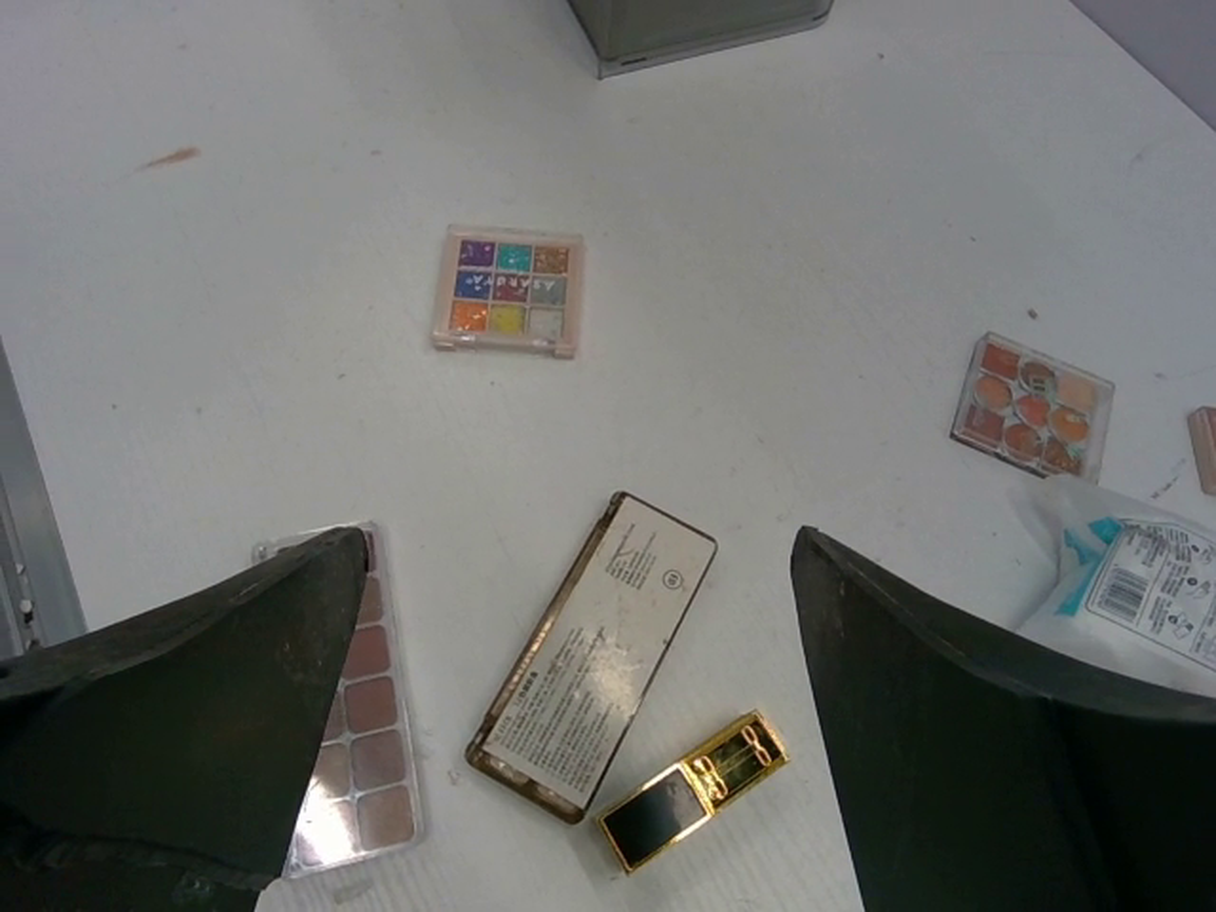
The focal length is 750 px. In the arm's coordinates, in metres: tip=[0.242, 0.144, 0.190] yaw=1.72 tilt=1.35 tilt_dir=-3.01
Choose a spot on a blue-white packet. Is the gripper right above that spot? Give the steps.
Blue-white packet: pixel (1140, 591)
Where the gripper would land: (549, 692)
Gap right in the picture ≈ 0.235 m
Gap up in the picture ≈ 0.039 m
Picture right, in the arm's axes = (cos(yaw), sin(yaw)) = (cos(1.72), sin(1.72)) = (-0.149, 0.989)
Picture up, in the arm's axes = (-sin(yaw), cos(yaw)) = (-0.989, -0.149)
Move = gap right * picture right + gap up * picture up = 0.235 * (-0.149, 0.989) + 0.039 * (-0.989, -0.149) = (-0.074, 0.227) m
Goal = tip + move = (0.242, 0.144) + (-0.074, 0.227) = (0.168, 0.371) m
Distance to move = sqrt((-0.074)^2 + 0.227^2) = 0.239 m
Lined up (within 0.02 m)? 0.239 >= 0.02, so no
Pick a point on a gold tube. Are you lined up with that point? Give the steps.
Gold tube: pixel (694, 787)
Where the gripper would land: (549, 692)
Gap right in the picture ≈ 0.054 m
Gap up in the picture ≈ -0.034 m
Picture right, in the arm's axes = (cos(yaw), sin(yaw)) = (cos(1.72), sin(1.72)) = (-0.149, 0.989)
Picture up, in the arm's axes = (-sin(yaw), cos(yaw)) = (-0.989, -0.149)
Move = gap right * picture right + gap up * picture up = 0.054 * (-0.149, 0.989) + (-0.034) * (-0.989, -0.149) = (0.026, 0.058) m
Goal = tip + move = (0.242, 0.144) + (0.026, 0.058) = (0.268, 0.202) m
Distance to move = sqrt(0.026^2 + 0.058^2) = 0.064 m
Lined up (within 0.02 m)? 0.064 >= 0.02, so no
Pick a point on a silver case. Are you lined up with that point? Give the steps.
Silver case: pixel (593, 656)
Where the gripper would land: (549, 692)
Gap right in the picture ≈ 0.017 m
Gap up in the picture ≈ 0.015 m
Picture right, in the arm's axes = (cos(yaw), sin(yaw)) = (cos(1.72), sin(1.72)) = (-0.149, 0.989)
Picture up, in the arm's axes = (-sin(yaw), cos(yaw)) = (-0.989, -0.149)
Move = gap right * picture right + gap up * picture up = 0.017 * (-0.149, 0.989) + 0.015 * (-0.989, -0.149) = (-0.017, 0.015) m
Goal = tip + move = (0.242, 0.144) + (-0.017, 0.015) = (0.225, 0.159) m
Distance to move = sqrt((-0.017)^2 + 0.015^2) = 0.023 m
Lined up (within 0.02 m)? 0.023 >= 0.02, so no
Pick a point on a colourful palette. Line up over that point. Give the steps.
Colourful palette: pixel (510, 289)
Where the gripper would land: (549, 692)
Gap right in the picture ≈ -0.030 m
Gap up in the picture ≈ 0.199 m
Picture right, in the arm's axes = (cos(yaw), sin(yaw)) = (cos(1.72), sin(1.72)) = (-0.149, 0.989)
Picture up, in the arm's axes = (-sin(yaw), cos(yaw)) = (-0.989, -0.149)
Move = gap right * picture right + gap up * picture up = -0.030 * (-0.149, 0.989) + 0.199 * (-0.989, -0.149) = (-0.192, -0.059) m
Goal = tip + move = (0.242, 0.144) + (-0.192, -0.059) = (0.050, 0.085) m
Distance to move = sqrt((-0.192)^2 + (-0.059)^2) = 0.201 m
Lined up before the move (within 0.02 m)? 0.201 >= 0.02, so no
